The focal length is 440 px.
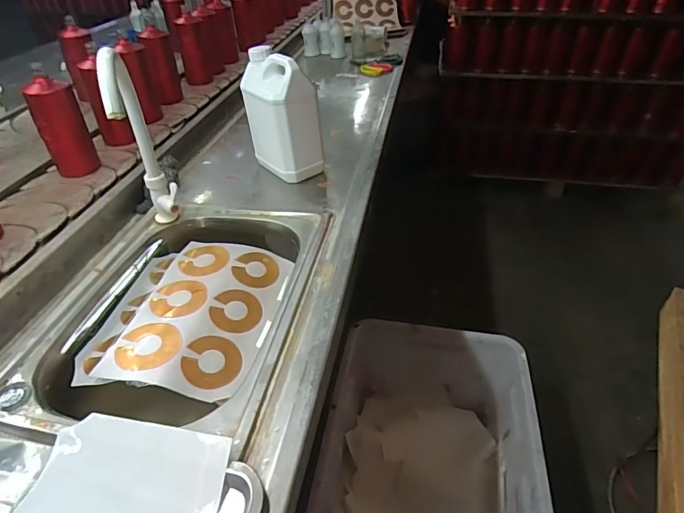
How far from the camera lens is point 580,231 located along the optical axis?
225.8 cm

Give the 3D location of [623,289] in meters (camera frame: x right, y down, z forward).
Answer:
(1.117, 0.130, 1.751)

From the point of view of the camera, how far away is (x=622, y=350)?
1.287 metres

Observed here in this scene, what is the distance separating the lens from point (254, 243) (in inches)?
31.24

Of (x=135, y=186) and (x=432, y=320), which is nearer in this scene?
(x=135, y=186)

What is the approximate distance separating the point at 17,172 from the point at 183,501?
0.892 metres

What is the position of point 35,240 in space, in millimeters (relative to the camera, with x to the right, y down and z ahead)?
(-508, -26, 731)

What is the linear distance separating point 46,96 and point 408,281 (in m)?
1.177

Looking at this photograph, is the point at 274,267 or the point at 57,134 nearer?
the point at 274,267

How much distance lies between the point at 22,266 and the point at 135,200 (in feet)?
0.846

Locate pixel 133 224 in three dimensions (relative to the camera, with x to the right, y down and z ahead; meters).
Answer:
(-0.403, -0.062, 0.854)

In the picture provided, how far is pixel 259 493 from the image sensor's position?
16.02 inches

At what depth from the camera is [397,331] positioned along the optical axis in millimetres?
1174

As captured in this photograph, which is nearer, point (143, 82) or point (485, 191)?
point (143, 82)

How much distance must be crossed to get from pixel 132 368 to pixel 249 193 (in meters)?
0.505

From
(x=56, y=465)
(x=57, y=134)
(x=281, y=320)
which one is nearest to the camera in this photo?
(x=56, y=465)

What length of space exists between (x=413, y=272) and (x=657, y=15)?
1.436m

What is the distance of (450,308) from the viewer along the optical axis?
1535 mm

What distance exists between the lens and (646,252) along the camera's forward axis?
1871mm

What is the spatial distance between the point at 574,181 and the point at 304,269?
1.983m

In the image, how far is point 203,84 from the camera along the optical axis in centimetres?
136.7

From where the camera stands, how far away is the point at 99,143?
40.18 inches

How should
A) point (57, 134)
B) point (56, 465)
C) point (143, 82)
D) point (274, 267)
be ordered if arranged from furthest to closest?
1. point (143, 82)
2. point (57, 134)
3. point (274, 267)
4. point (56, 465)
